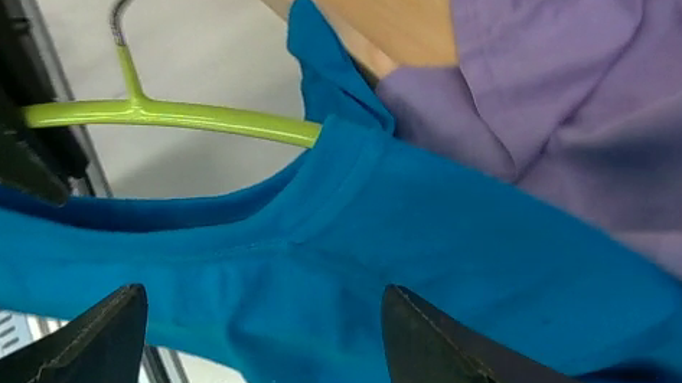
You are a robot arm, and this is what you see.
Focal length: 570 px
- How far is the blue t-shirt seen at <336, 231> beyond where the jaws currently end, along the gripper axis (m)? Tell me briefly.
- The approach-axis offset between the TCP and the blue t-shirt seen at <336, 231> is 0.049 metres.
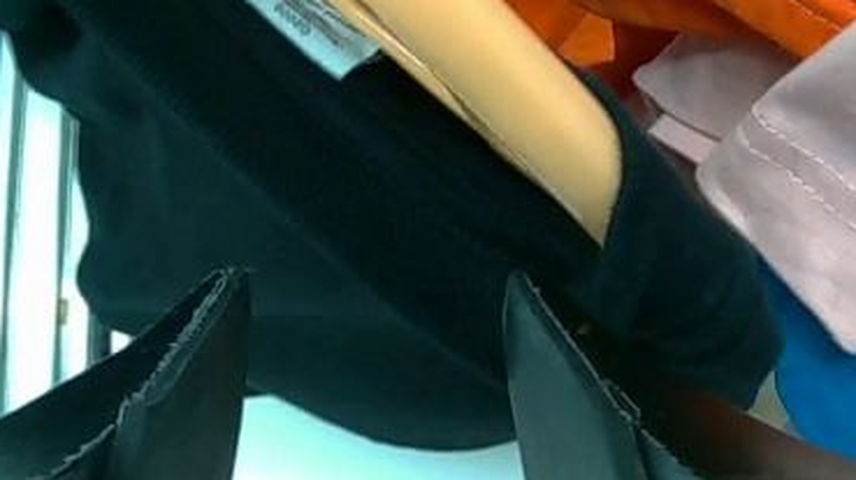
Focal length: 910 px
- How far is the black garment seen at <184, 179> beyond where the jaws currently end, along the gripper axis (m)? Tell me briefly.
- The approach-axis offset between the TCP and the black garment seen at <184, 179> is 0.189 metres.
